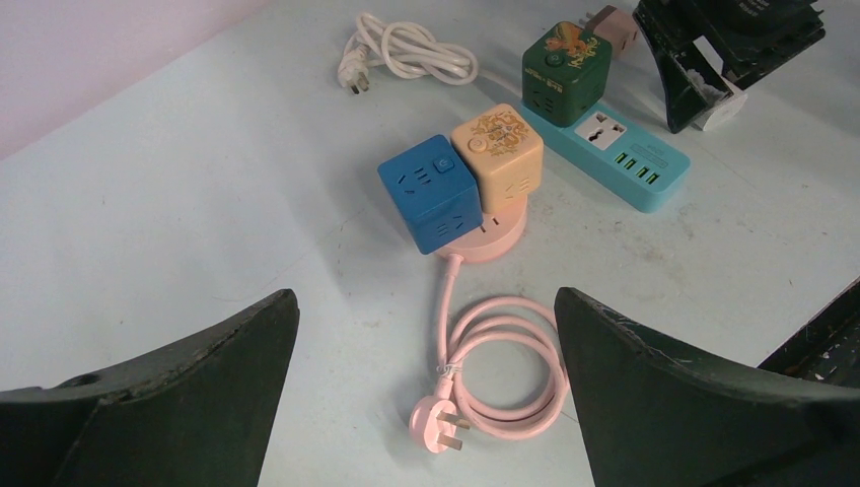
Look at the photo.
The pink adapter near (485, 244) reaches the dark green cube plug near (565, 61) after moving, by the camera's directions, 6.4 centimetres to the right, 14.8 centimetres up and 0.7 centimetres back.
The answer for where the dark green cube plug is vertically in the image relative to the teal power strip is up.
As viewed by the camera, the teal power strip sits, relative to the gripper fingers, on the right.
